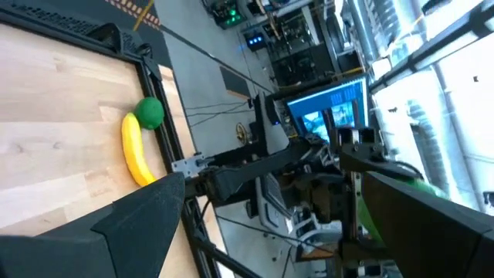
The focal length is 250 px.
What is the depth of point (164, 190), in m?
0.087
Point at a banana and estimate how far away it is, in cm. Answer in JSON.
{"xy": [143, 176], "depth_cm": 53.5}
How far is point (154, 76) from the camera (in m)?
0.693
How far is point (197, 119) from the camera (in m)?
2.688
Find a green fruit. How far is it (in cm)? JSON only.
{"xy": [148, 112], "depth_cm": 58.0}
